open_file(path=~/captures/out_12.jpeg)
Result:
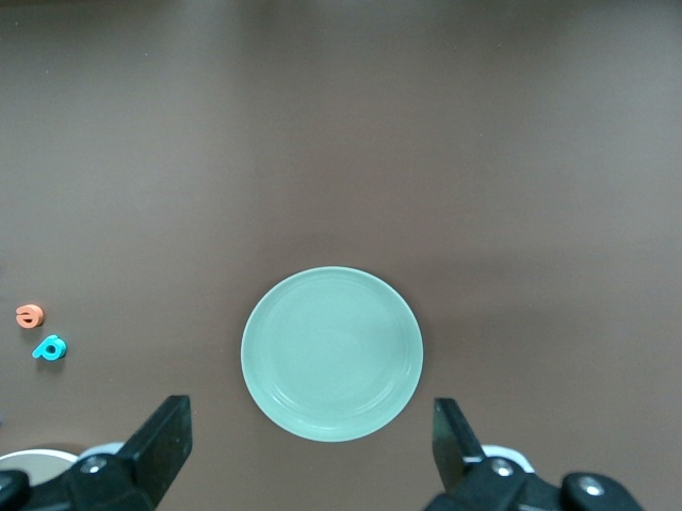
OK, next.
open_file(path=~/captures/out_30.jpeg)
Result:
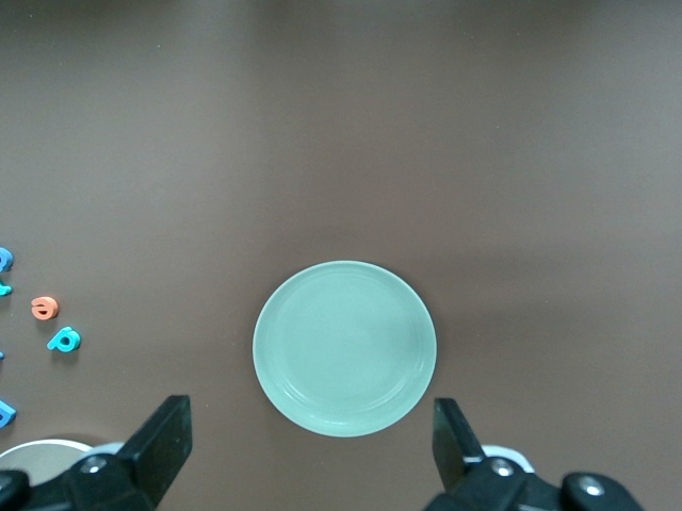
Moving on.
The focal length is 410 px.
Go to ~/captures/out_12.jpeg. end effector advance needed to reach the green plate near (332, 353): 30.0 centimetres
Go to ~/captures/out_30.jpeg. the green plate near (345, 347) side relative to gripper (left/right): right
